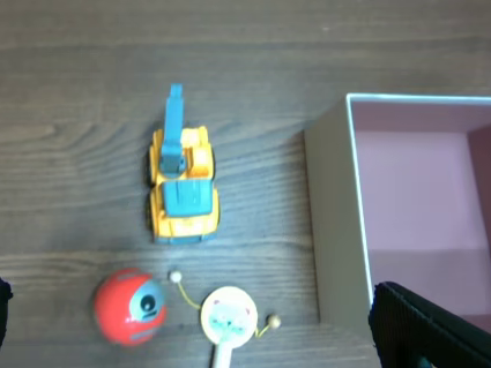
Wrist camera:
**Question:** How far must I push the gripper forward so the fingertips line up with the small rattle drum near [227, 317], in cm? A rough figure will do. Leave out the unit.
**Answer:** 17

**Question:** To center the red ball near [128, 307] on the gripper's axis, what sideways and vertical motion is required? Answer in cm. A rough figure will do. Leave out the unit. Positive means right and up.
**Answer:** [-5, -15]

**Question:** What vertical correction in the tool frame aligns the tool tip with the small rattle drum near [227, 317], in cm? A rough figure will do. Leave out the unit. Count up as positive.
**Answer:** -20

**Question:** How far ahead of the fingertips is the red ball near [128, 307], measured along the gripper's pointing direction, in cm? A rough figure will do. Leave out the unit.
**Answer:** 13

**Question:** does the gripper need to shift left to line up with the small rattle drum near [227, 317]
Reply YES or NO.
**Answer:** NO

